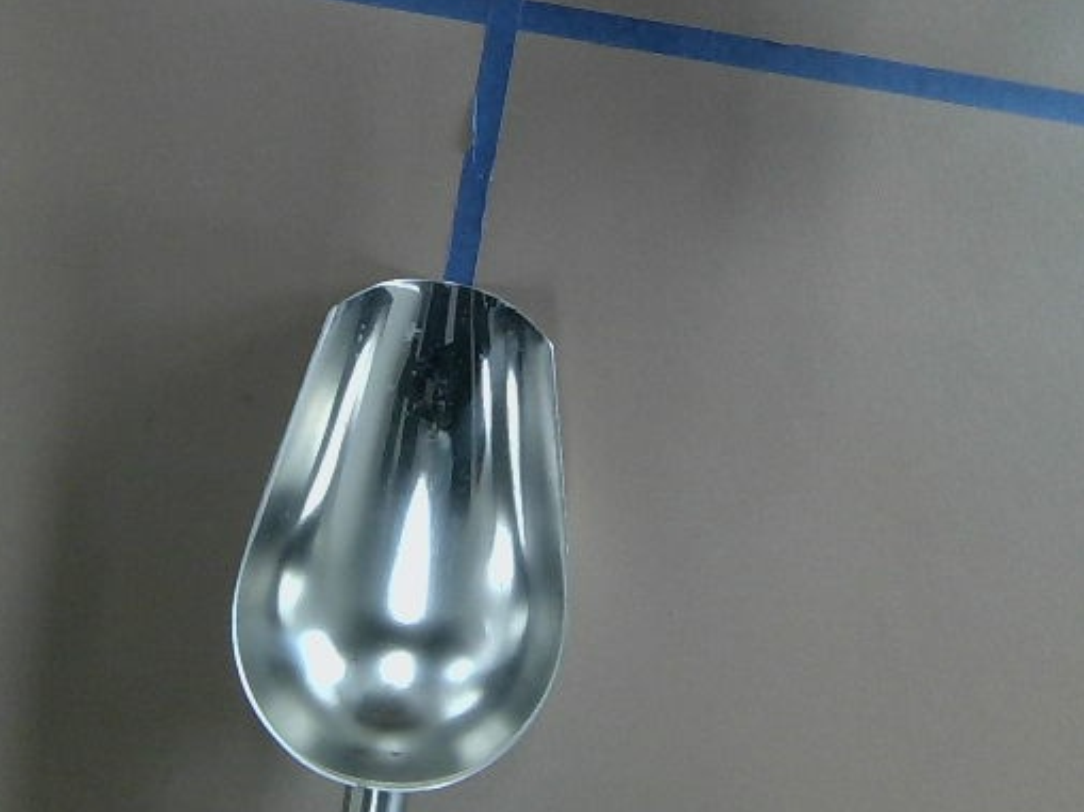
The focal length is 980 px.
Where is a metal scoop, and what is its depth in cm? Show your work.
Location: (403, 570)
Edge pixels: (248, 547), (565, 547)
Size in the image = 565 - 248 = 317 px
Real size ≈ 9.6 cm
Depth = focal length * real size / size in the image = 980 * 9.6 / 317 = 29.7 cm
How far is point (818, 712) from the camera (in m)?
0.327
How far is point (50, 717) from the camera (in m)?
0.327
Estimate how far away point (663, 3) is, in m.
0.316
